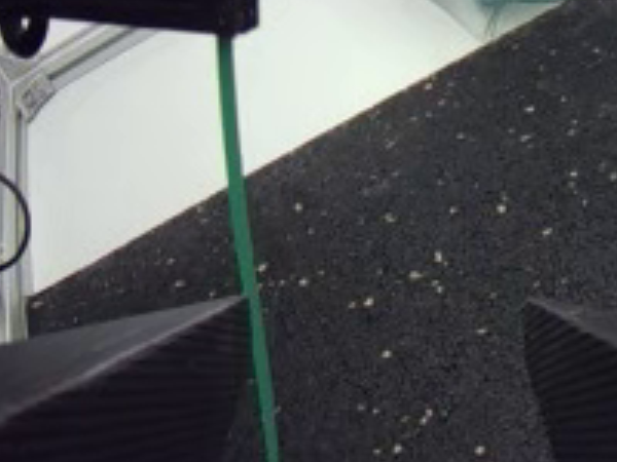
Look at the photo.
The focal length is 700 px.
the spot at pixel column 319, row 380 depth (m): 0.397
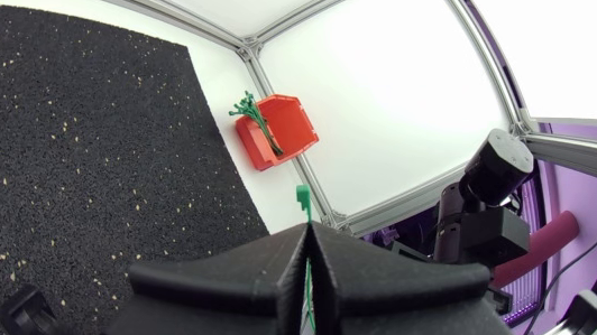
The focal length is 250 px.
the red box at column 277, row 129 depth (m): 0.752
